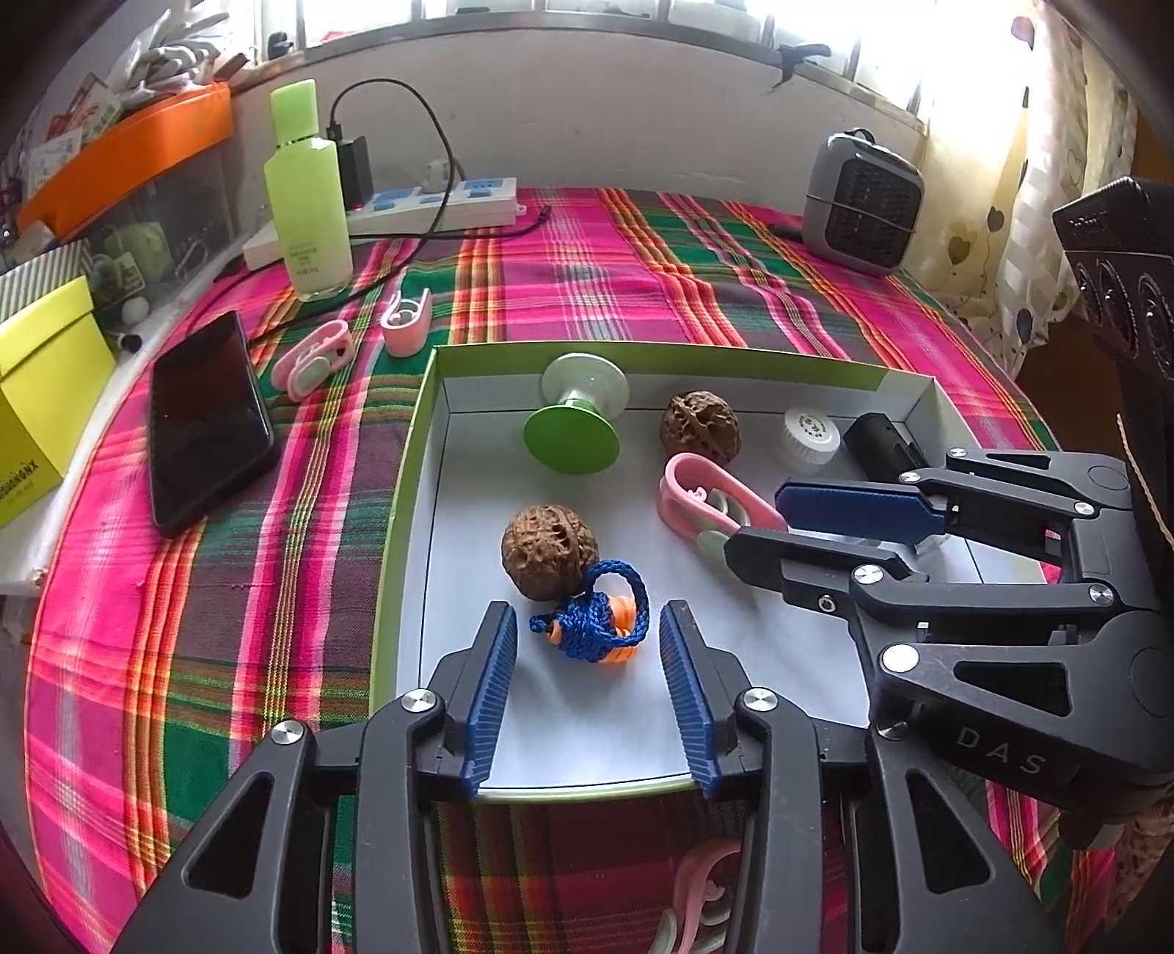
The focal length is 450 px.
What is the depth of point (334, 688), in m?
0.116
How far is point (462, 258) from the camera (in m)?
0.272
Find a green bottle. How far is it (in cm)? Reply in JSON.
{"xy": [303, 183], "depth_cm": 18.1}
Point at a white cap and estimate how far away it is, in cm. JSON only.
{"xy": [808, 432], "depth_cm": 16.6}
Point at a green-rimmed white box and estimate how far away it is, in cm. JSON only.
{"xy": [585, 730], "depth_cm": 11.6}
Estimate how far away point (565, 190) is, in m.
0.385
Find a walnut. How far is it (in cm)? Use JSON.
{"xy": [548, 544], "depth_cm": 12.2}
